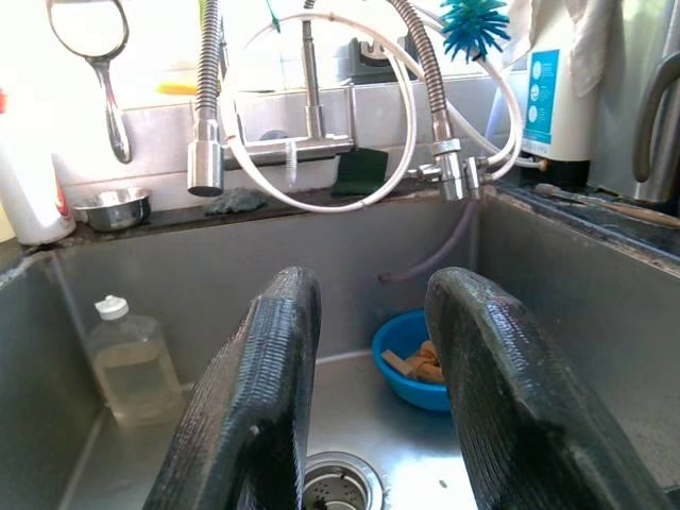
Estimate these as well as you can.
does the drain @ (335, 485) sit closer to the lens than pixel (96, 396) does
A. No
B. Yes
B. Yes
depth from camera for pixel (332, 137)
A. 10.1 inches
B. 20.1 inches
B. 20.1 inches
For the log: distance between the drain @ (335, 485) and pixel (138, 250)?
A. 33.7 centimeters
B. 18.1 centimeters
A. 33.7 centimeters
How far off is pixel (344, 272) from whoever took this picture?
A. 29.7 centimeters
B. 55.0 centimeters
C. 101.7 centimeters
B. 55.0 centimeters
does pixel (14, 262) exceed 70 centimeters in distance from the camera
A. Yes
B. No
B. No
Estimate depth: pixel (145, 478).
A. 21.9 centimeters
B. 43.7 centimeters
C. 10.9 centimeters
B. 43.7 centimeters
